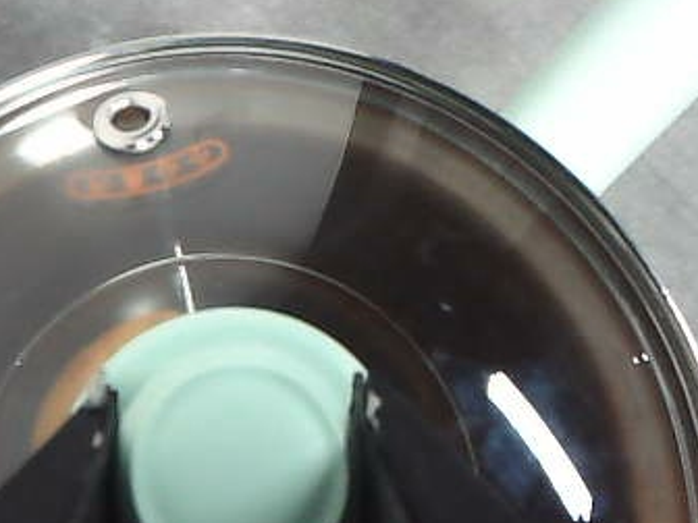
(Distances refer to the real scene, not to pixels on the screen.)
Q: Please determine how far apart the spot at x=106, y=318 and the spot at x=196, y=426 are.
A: Estimated: 0.072 meters.
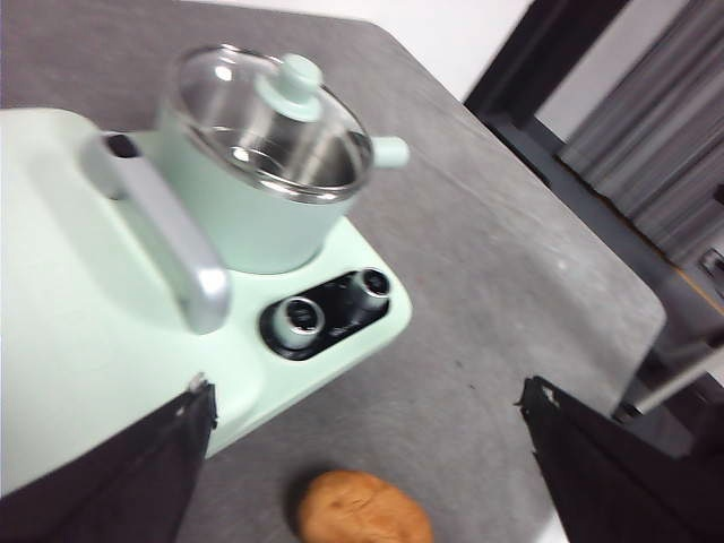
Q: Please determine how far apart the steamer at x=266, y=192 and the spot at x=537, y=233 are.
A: Estimated: 0.581 meters.
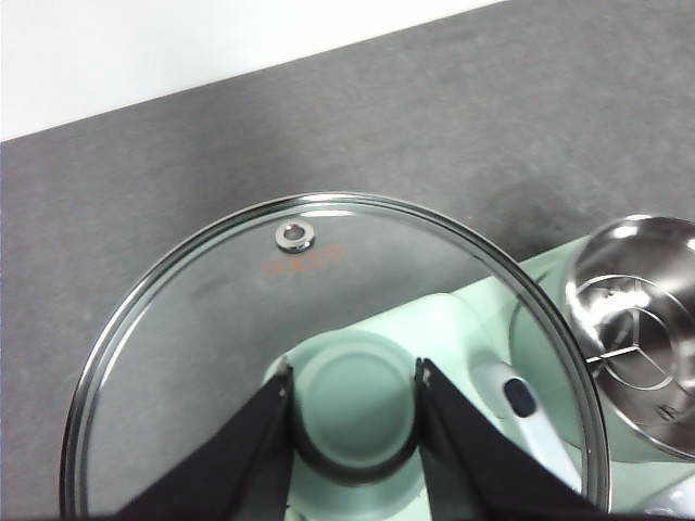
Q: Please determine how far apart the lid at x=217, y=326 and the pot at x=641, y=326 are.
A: Estimated: 0.319 meters.
